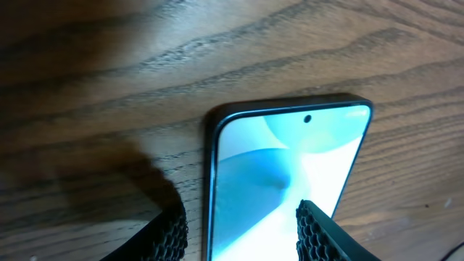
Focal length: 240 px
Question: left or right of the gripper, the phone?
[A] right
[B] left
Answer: A

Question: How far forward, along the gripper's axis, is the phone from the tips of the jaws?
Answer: 0.7 centimetres

